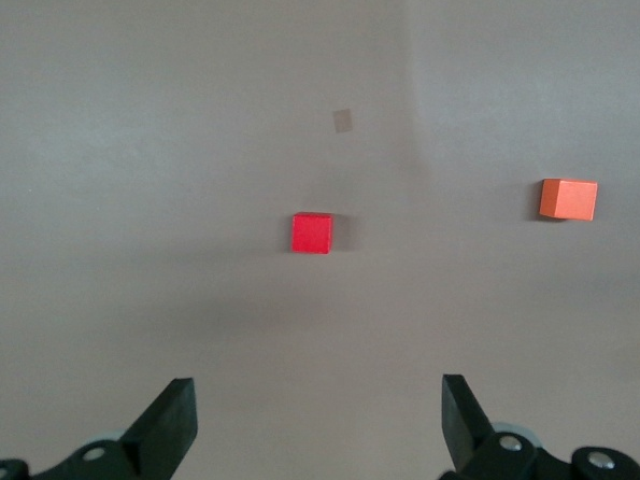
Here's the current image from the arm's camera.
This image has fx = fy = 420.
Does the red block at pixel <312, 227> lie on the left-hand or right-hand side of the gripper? left
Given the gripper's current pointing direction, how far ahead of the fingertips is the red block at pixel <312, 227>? 0.381m
